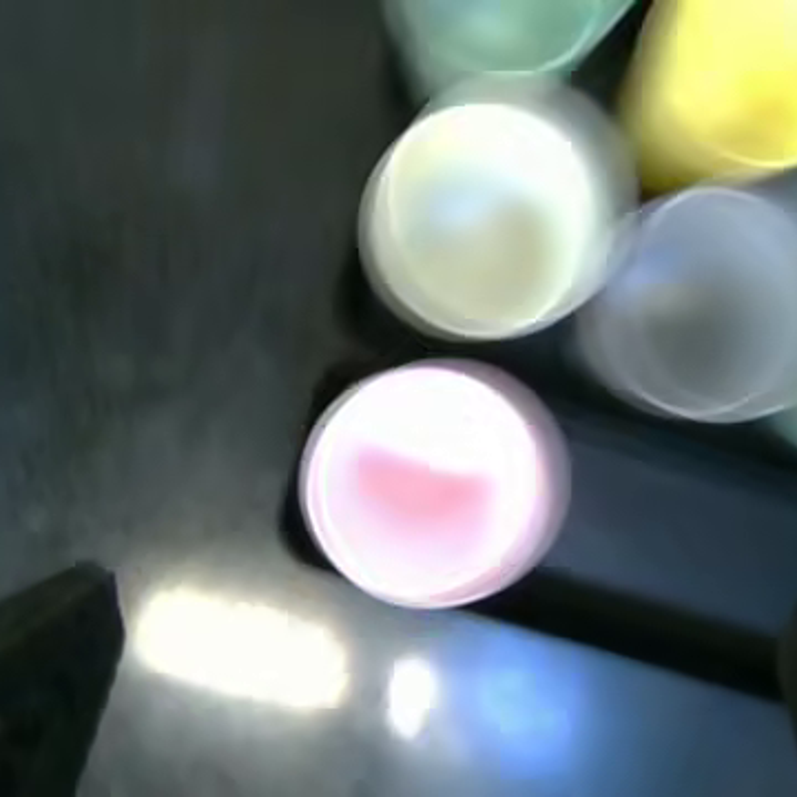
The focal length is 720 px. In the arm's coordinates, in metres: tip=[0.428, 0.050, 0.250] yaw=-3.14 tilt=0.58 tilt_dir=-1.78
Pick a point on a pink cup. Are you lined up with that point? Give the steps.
Pink cup: at (430, 481)
Going straight down, the gripper lands at: (383, 545)
Offset right in the image ≈ 0.016 m
Offset up in the image ≈ 0.022 m
Image right, in the arm's axes = (cos(yaw), sin(yaw)) = (cos(-3.14), sin(-3.14)) = (-1.000, -0.002)
Image up, in the arm's axes = (-sin(yaw), cos(yaw)) = (0.002, -1.000)
Move = offset right · image right + offset up · image up = 0.016 · (-1.000, -0.002) + 0.022 · (0.002, -1.000) = (-0.016, -0.022) m
New position = tip + move = (0.428, 0.050) + (-0.016, -0.022) = (0.412, 0.028) m
Length of the move = √((-0.016)² + (-0.022)²) = 0.027 m
Lined up (within 0.02 m)? 0.027 ≥ 0.02, so no
